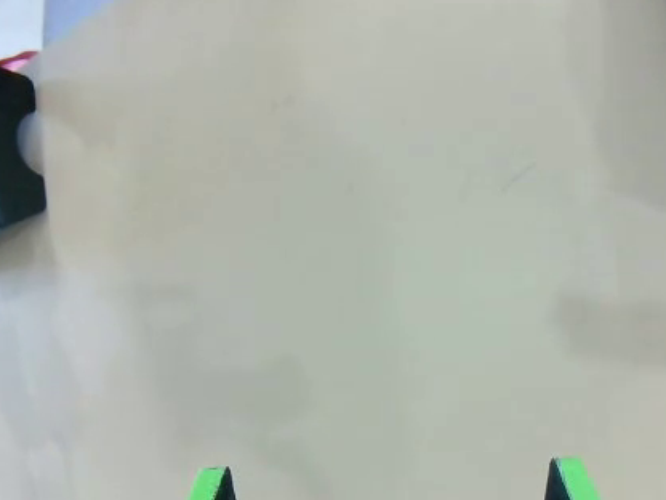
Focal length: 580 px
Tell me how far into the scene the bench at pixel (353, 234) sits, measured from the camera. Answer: Around 40.7 cm.
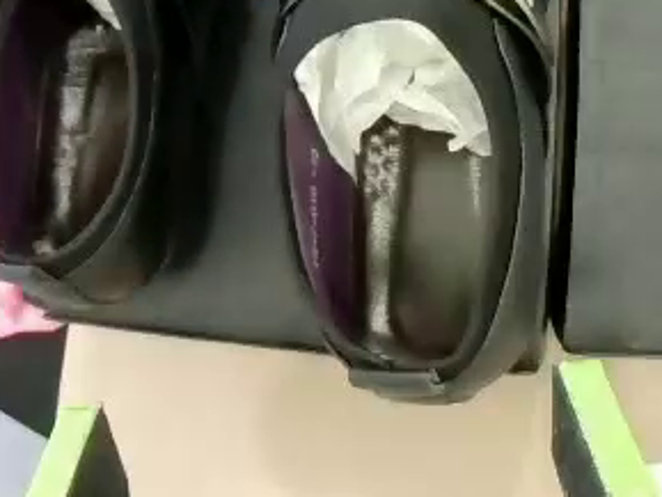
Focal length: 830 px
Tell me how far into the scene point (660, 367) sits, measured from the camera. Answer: Around 35.6 cm.
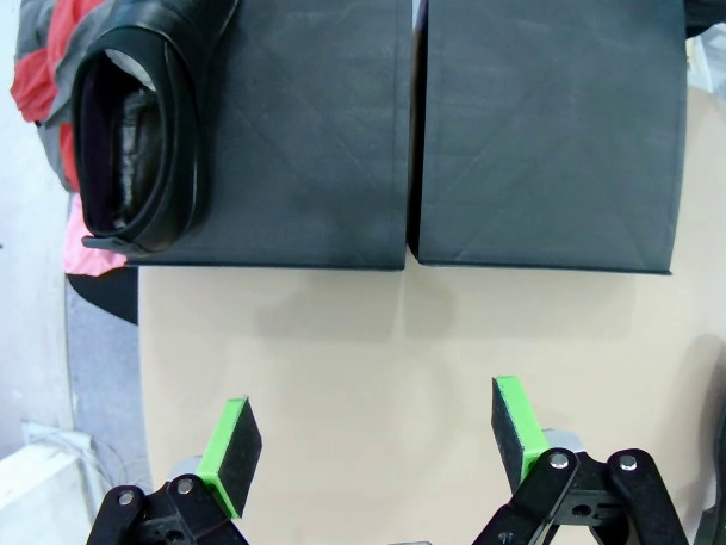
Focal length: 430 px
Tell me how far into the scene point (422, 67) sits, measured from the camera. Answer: Around 26.8 cm.
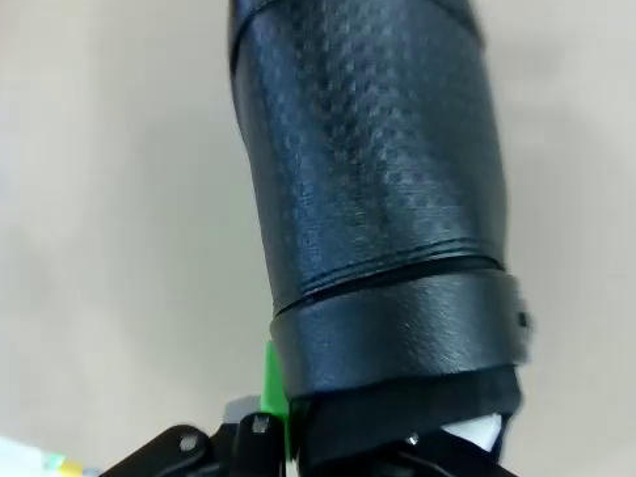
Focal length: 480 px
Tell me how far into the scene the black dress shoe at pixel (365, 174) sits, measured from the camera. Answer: Around 9.9 cm.
